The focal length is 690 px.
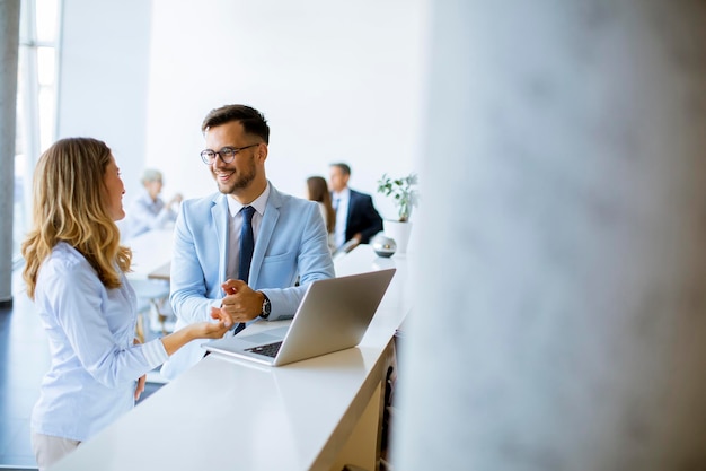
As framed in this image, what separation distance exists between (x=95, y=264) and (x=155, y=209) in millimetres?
5784

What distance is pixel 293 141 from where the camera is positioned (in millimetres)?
10211

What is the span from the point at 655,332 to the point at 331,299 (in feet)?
4.48

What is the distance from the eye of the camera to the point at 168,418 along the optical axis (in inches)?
63.7

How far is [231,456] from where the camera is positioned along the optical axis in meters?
1.44

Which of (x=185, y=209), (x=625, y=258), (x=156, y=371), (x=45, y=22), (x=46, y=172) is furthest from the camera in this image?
(x=45, y=22)

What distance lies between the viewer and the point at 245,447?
4.89ft

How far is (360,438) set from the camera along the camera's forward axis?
268cm

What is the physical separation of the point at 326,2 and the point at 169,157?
3.21 m

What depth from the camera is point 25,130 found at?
29.5ft

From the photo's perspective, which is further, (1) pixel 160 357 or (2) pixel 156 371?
(2) pixel 156 371

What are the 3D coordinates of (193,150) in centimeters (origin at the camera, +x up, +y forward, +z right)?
(126, 1027, -237)

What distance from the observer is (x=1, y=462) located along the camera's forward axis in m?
3.44

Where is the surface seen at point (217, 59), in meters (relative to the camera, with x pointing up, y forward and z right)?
(2.59, 10.21, -2.00)

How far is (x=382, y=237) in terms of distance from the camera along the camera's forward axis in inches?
178

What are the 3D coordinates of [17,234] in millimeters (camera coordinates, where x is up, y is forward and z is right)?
(15, 9461, -4585)

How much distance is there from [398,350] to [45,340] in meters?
4.03

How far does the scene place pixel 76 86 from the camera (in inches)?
377

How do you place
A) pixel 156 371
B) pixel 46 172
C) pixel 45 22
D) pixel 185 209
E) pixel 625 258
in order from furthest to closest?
pixel 45 22
pixel 156 371
pixel 185 209
pixel 46 172
pixel 625 258

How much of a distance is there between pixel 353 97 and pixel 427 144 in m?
9.52

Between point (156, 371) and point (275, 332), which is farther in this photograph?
point (156, 371)

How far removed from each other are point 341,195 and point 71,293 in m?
6.06

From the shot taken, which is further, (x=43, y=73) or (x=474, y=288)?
(x=43, y=73)
